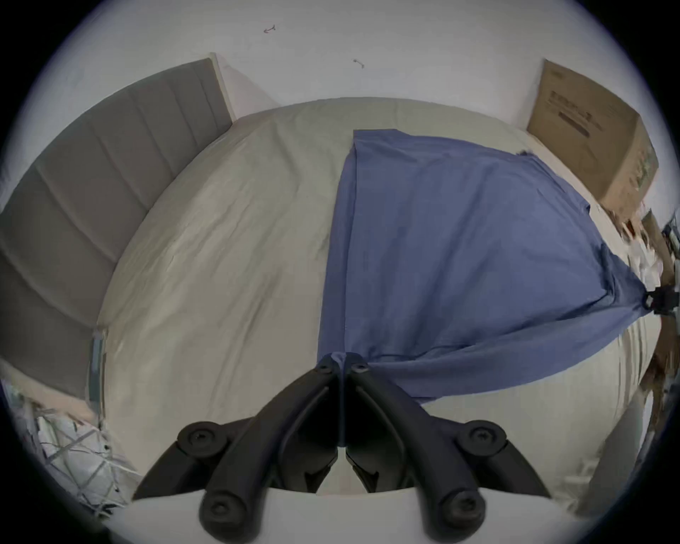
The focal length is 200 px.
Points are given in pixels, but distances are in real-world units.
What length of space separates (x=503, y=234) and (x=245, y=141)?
623 mm

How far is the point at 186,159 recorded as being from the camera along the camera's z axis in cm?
44.4

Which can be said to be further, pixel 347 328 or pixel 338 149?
pixel 338 149

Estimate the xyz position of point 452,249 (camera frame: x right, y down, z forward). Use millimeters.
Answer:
(121, -26, 195)

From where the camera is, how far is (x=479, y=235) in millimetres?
202

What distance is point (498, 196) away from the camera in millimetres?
242

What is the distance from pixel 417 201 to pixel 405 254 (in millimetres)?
89

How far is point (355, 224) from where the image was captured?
0.23 meters

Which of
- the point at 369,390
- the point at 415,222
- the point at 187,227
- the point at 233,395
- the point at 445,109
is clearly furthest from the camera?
the point at 445,109

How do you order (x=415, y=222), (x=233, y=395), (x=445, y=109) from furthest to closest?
(x=445, y=109) → (x=415, y=222) → (x=233, y=395)

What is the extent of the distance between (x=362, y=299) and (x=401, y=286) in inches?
1.54

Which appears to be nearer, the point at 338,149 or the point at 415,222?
the point at 415,222

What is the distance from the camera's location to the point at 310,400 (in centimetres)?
6.8

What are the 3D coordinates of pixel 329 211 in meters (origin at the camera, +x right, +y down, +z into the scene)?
(-0.014, -0.079, 0.252)

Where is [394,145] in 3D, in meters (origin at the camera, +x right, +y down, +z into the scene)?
(0.103, -0.245, 0.328)

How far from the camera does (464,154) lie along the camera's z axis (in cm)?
29.8

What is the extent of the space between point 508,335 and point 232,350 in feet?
0.88

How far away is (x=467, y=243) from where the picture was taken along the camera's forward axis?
19.7 centimetres

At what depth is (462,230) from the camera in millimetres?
206

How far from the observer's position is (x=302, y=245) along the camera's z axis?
0.23 metres

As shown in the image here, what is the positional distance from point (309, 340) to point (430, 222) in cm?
18.5

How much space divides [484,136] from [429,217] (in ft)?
1.71

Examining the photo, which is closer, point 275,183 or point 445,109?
point 275,183
